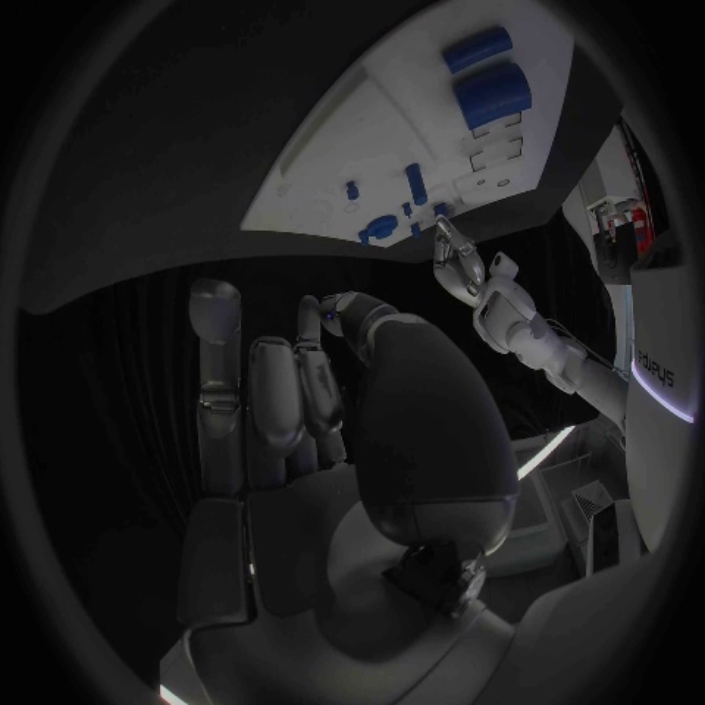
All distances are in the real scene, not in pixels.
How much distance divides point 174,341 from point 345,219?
37.33 inches

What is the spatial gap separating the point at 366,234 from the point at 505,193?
293 mm

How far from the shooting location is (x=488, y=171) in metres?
0.20

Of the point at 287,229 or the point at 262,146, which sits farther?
the point at 287,229

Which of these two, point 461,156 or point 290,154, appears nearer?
point 290,154

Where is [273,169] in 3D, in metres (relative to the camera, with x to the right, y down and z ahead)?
(-0.075, -0.147, 0.156)

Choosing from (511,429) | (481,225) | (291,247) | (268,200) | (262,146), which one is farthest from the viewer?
(511,429)

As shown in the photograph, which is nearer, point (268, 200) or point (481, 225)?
point (268, 200)

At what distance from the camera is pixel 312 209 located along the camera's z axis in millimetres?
249

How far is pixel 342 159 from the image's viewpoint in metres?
0.15

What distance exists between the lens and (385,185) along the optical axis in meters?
0.21

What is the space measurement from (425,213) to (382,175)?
19.3cm

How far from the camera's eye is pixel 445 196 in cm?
27.0

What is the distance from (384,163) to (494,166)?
180 millimetres

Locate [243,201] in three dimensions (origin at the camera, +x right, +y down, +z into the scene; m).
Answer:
(-0.127, -0.145, 0.190)

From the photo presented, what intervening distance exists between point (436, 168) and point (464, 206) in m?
0.17

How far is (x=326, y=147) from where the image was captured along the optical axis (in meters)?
0.14

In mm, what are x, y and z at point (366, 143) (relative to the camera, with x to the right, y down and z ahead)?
(16, -152, 139)

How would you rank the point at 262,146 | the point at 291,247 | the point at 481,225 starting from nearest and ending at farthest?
the point at 262,146, the point at 291,247, the point at 481,225

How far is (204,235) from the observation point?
212 mm

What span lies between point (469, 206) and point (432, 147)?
0.22 meters

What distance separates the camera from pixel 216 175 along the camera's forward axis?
0.14 metres

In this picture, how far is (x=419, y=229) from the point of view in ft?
1.26
